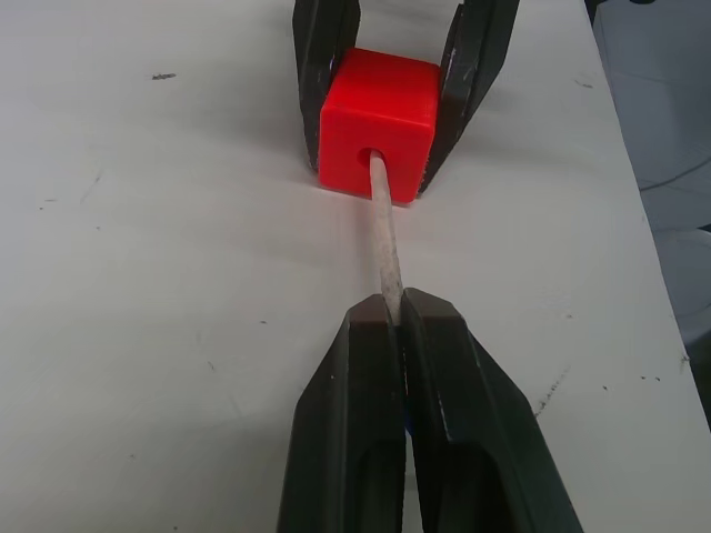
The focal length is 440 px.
how far is it the spot at [182, 293] to the red block at [376, 121]
Roughly is fine. -> Approximately 0.06 m
What is the depth value of the red block at [376, 121]? Roughly is fine. -> Approximately 0.11 m
Compute the norm of the vector from the spot at [239, 389] to the spot at [152, 506]. Roughly is fine. -> Approximately 0.03 m
Is the spot at [152, 506] more than 0.04 m from where the picture was taken? -> Yes
